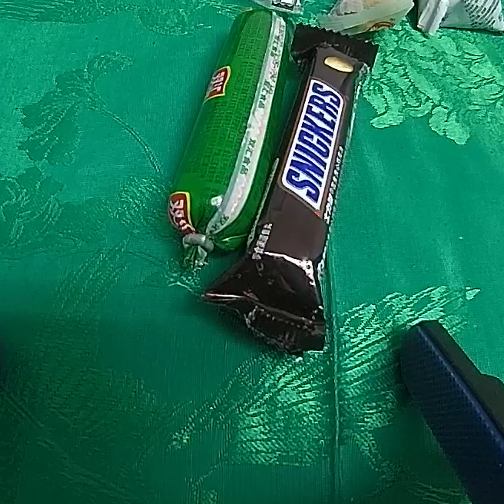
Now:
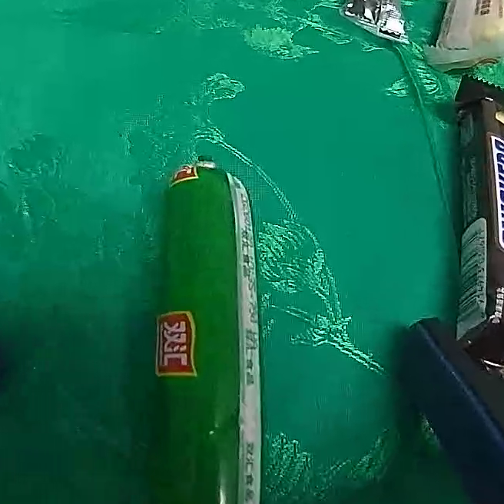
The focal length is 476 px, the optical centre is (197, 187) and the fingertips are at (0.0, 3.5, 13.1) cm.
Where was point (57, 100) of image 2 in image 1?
out of view
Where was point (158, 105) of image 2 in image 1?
[54, 81]
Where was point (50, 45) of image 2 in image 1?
out of view
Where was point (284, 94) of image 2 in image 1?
[172, 67]
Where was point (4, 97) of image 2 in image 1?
out of view
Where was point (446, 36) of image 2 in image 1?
[341, 4]
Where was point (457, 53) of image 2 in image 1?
[347, 18]
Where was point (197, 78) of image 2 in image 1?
[92, 56]
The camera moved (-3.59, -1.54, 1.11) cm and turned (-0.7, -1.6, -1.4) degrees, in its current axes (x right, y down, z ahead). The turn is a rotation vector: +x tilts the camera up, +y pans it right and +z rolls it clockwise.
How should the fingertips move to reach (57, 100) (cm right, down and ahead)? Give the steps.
In image 1: out of view, so can't triangulate
Depth ≈ 16.8 cm
Right of the camera ≈ -5.2 cm
Down from the camera ≈ -3.2 cm
From the fingertips = (right, down, depth) − fingertips = (-5.2, -3.2, 16.8) − (0.0, 3.5, 13.1) = (-5.2, -6.7, 3.7) cm
Between the fingers? no
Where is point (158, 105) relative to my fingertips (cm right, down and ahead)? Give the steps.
In image 1: (54, 81)
Lens distortion: too large to triangulate
Depth ≈ 16.5 cm
Right of the camera = (x − centre x) × depth / focal length = (158 − 197) × 16.5 / 476 = -1.4 cm
Down from the camera = (y − centre y) × depth / focal length = (105 − 187) × 16.5 / 476 = -2.8 cm
From the fingertips = (right, down, depth) − fingertips = (-1.4, -2.8, 16.5) − (0.0, 3.5, 13.1) = (-1.4, -6.3, 3.4) cm
Between the fingers? no
